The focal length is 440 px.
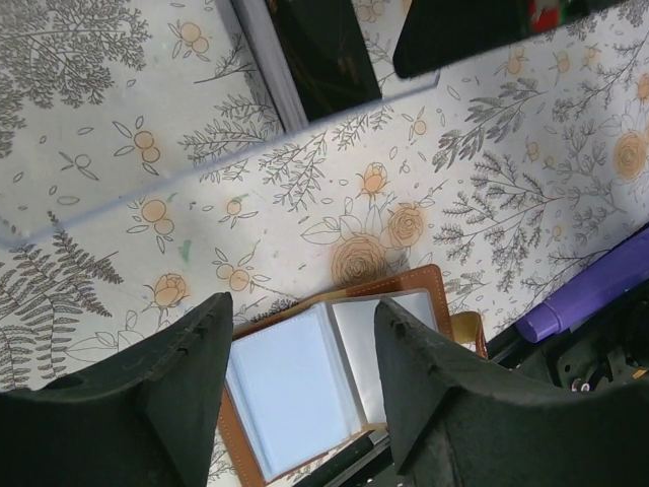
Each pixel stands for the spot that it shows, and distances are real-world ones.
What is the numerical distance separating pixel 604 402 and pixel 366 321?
0.251 meters

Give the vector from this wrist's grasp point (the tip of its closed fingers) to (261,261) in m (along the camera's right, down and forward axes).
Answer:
(-0.029, -0.010, 0.106)

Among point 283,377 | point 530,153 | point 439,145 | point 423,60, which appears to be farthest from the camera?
point 530,153

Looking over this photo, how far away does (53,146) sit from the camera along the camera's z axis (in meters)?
0.206

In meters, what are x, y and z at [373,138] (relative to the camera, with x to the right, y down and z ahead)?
(0.030, -0.065, 0.275)

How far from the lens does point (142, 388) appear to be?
0.067m

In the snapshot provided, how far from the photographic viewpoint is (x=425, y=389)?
3.13 inches

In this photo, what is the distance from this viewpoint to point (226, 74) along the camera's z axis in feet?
0.770

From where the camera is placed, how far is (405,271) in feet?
0.970

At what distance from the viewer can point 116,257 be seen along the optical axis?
0.733 ft

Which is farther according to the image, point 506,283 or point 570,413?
point 506,283

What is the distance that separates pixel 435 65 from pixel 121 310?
7.88 inches

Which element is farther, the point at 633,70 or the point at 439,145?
the point at 633,70

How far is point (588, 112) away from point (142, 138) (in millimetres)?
326

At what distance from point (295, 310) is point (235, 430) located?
3.16 inches

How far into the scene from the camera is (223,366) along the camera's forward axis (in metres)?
0.123

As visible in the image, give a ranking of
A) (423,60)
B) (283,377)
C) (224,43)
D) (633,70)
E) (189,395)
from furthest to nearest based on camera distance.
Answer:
(633,70), (283,377), (224,43), (423,60), (189,395)

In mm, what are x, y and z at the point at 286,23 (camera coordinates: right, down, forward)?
(-19, -108, 215)

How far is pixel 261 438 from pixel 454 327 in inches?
5.69

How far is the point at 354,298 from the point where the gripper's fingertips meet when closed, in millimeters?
129

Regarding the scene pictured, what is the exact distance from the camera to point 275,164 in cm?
25.2

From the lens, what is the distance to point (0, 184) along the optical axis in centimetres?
20.0

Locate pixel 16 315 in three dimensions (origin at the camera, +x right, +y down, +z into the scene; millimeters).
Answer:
(-153, 36, 209)

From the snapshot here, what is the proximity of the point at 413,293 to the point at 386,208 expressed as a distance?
5.7 cm

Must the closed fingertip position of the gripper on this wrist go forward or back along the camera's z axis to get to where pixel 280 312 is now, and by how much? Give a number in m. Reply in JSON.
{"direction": "forward", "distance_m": 0.113}

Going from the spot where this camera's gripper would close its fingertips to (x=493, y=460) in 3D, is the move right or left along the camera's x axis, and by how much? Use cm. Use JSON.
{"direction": "right", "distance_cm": 3.0}

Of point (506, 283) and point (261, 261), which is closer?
point (261, 261)
